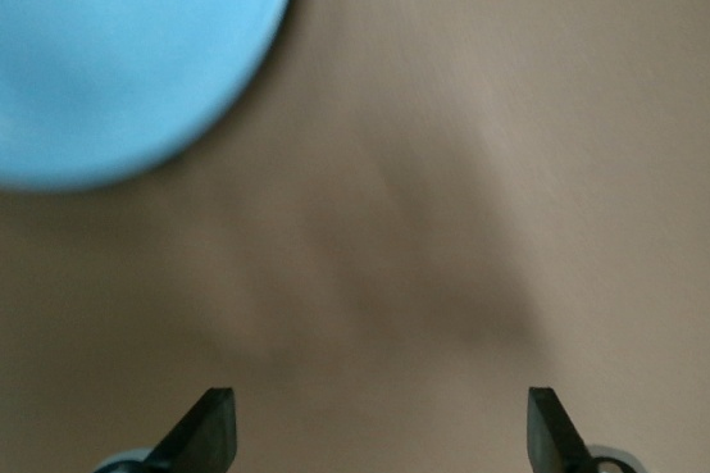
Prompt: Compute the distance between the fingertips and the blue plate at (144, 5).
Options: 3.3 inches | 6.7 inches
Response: 6.7 inches

